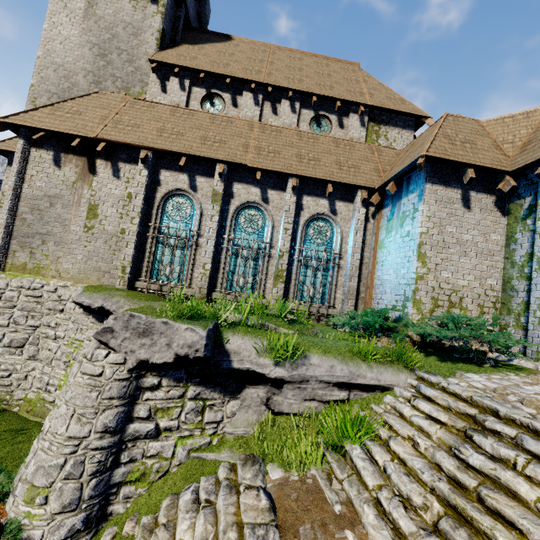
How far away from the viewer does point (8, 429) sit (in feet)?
25.9

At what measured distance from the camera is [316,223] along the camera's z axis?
11.7m

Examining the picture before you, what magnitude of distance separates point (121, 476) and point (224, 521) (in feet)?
8.44

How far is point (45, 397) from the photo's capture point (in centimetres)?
879

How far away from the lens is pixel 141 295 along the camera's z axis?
9.48m

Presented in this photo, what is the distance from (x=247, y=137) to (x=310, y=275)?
22.5 ft

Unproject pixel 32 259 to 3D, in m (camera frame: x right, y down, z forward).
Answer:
(-9.22, -0.41, 10.48)

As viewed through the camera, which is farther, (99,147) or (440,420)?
(99,147)

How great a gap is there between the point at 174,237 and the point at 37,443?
7.30 metres

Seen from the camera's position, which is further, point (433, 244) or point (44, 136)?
point (44, 136)

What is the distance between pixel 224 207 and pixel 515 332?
35.6 ft

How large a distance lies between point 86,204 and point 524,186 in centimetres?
1565

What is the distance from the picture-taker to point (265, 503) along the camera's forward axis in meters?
4.28

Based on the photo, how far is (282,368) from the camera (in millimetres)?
6152

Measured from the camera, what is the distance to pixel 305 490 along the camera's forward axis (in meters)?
4.56

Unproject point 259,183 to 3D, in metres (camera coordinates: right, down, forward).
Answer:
(-0.45, -3.68, 11.50)

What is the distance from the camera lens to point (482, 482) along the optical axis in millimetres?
3855

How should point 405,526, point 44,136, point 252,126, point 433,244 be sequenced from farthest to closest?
point 252,126, point 44,136, point 433,244, point 405,526

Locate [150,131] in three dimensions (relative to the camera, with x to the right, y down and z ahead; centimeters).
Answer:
(-501, -582, 1132)

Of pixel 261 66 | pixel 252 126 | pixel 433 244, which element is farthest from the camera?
pixel 261 66

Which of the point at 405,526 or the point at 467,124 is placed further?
the point at 467,124

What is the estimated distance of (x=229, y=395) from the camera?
21.4ft

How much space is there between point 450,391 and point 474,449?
1.51 m
